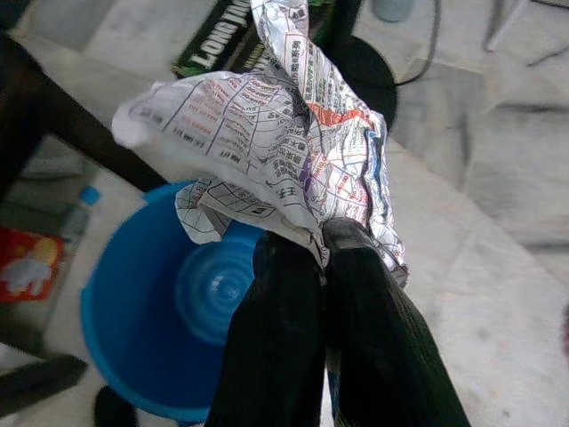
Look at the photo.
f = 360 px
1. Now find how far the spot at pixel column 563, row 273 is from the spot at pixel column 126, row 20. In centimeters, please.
102.8
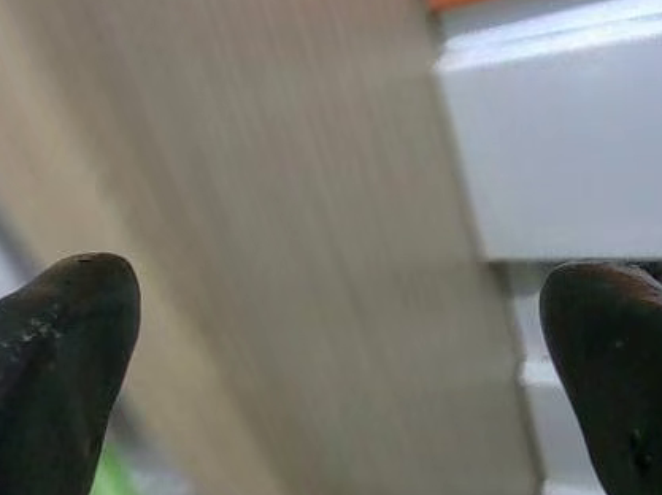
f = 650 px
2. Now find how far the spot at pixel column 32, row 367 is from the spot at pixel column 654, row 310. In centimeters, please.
6.9
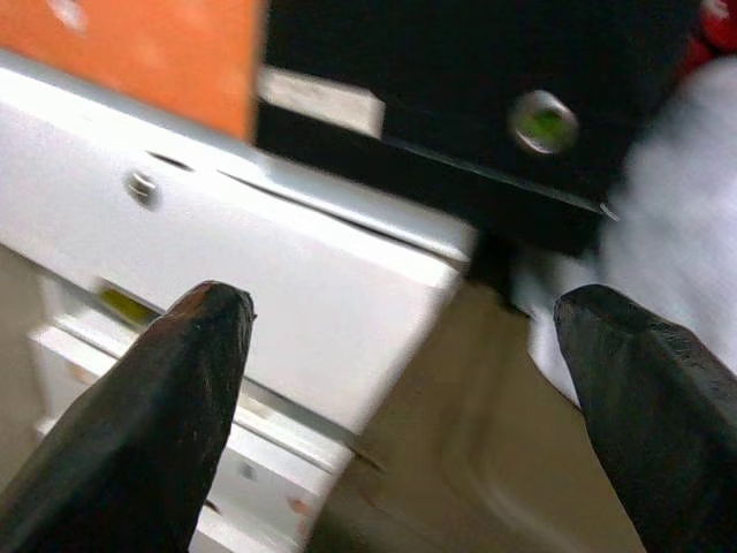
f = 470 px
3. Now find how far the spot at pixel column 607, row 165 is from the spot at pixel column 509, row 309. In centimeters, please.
11.3
